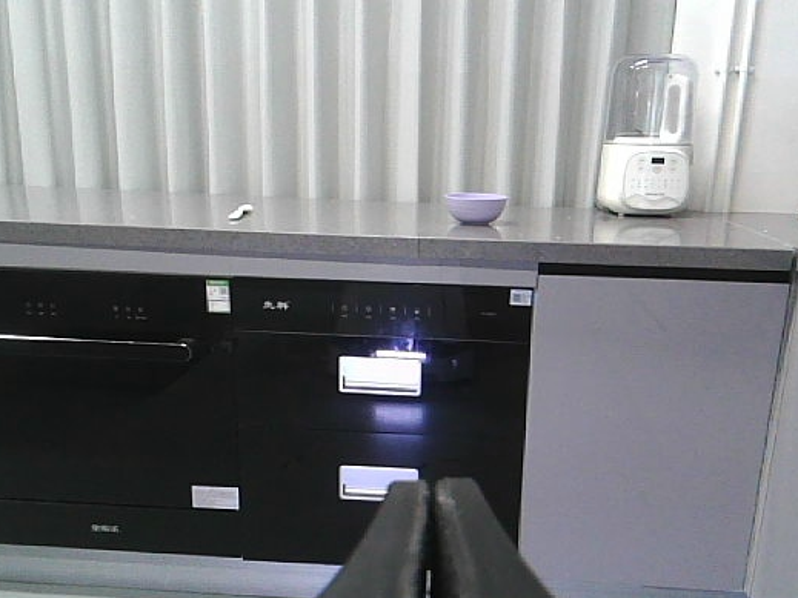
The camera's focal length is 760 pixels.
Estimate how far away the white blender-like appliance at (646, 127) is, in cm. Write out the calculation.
Actual size ≈ 36.3 cm
Edges: (642, 212), (650, 56)
Size in pixels = √((650 - 642)² + (212 - 56)²) = 156 px
Distance from the camera = focal length × actual size / size in pixels = 760 × 36.3 / 156 = 176.8 cm
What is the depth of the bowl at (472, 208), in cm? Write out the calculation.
Actual size ≈ 11.4 cm
Edges: (448, 208), (503, 208)
Size in pixels = 503 - 448 = 55 px
Distance from the camera = focal length × actual size / size in pixels = 760 × 11.4 / 55 = 157.5 cm
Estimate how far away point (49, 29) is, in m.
2.015
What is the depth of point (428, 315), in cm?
146.6
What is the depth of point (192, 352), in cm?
152.2
